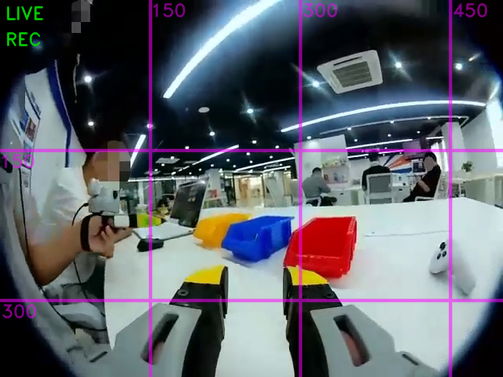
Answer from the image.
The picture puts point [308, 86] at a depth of 2.52 meters.
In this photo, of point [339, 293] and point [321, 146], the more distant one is point [321, 146].
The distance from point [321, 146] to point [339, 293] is 4.43 meters.
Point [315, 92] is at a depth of 2.70 meters.
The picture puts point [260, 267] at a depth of 0.32 meters.
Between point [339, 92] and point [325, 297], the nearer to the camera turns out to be point [325, 297].
